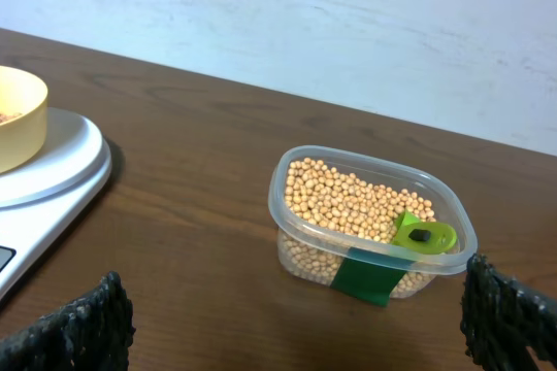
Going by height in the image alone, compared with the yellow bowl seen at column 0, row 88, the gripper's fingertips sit lower.
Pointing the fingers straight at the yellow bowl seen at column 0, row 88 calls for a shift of 0.249 metres to the left and 0.028 metres up.
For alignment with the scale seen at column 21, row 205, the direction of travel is left.
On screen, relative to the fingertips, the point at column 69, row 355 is lower.
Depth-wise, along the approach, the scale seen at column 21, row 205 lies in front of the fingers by 0.149 metres.
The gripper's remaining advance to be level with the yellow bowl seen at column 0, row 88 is 0.221 metres.
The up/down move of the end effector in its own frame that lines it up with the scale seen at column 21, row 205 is 0.048 metres down.
